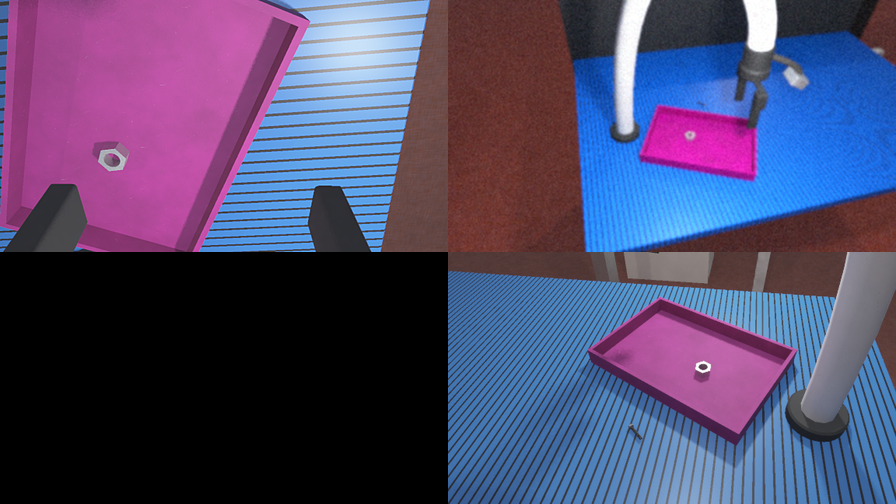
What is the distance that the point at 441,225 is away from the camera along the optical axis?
5.070 ft

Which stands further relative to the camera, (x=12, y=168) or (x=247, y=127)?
(x=12, y=168)

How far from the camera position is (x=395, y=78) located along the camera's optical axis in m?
0.29

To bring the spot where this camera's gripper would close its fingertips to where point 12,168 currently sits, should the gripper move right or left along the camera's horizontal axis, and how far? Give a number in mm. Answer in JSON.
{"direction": "left", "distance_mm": 202}

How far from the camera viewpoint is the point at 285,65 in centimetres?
25.7

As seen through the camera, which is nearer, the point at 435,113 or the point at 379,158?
the point at 379,158

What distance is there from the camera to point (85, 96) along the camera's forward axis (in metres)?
0.31

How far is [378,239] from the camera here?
38.8cm

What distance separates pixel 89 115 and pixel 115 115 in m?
0.03

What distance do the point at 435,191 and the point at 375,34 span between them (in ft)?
4.89

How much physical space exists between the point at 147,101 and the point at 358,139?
0.21 metres

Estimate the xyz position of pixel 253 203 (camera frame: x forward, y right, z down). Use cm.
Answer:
(36.8, 3.4, 9.0)

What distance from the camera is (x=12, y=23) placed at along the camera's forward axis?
0.812ft

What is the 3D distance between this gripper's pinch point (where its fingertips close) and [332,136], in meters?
0.23

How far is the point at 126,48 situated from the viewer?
11.14 inches

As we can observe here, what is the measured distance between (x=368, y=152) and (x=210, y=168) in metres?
0.17

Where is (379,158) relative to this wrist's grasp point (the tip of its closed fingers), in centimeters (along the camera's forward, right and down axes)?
(21.1, 17.3, 0.4)

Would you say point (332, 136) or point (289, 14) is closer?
point (289, 14)

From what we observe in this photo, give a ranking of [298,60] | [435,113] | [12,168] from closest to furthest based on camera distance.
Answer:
[298,60], [12,168], [435,113]

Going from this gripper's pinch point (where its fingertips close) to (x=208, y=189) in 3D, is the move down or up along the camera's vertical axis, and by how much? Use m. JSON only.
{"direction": "down", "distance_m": 0.040}

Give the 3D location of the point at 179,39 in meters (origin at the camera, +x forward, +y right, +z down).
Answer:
(0.278, -0.039, -0.075)

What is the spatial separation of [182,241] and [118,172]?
123 millimetres

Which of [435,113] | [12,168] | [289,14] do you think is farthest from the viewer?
[435,113]

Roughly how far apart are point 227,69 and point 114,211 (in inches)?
8.59

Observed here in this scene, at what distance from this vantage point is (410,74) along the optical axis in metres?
0.29

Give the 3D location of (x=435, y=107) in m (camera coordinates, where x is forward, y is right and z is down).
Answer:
(1.254, 0.829, -0.073)

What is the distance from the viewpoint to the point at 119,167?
328 mm
